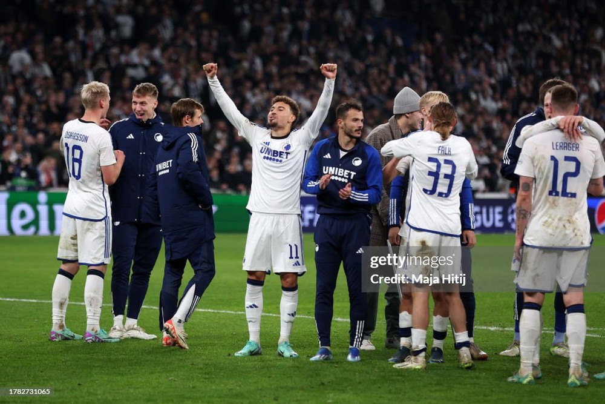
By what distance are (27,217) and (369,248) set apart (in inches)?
982

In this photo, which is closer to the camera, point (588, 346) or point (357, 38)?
point (588, 346)

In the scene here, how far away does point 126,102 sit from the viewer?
147 feet

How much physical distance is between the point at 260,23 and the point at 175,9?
2999 mm

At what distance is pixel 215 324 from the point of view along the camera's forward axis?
1823cm

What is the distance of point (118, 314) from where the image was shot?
54.5 feet

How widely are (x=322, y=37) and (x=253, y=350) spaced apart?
4371cm

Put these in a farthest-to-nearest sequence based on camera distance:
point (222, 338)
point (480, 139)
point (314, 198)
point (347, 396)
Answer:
point (480, 139), point (314, 198), point (222, 338), point (347, 396)

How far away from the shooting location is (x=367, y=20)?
205ft

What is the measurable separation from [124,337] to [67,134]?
2.00 m

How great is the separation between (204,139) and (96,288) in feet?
105

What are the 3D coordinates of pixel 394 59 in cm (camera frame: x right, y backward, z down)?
(314, -5984, -486)

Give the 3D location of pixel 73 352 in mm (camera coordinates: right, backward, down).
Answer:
(-1939, -14883, 1276)

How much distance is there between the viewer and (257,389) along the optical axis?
39.4ft

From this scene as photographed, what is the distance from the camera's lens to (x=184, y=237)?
51.1 feet

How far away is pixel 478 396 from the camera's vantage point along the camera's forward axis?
38.4 ft

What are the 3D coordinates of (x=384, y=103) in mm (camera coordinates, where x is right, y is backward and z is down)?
(2576, -55219, -3099)

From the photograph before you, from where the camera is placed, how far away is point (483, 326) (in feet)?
59.6

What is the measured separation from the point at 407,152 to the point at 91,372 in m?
2.94

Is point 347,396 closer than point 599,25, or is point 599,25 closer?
point 347,396

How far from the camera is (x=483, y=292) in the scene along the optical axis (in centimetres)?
2391

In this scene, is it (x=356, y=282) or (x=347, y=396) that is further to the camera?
(x=356, y=282)

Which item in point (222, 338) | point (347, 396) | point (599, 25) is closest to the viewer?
point (347, 396)
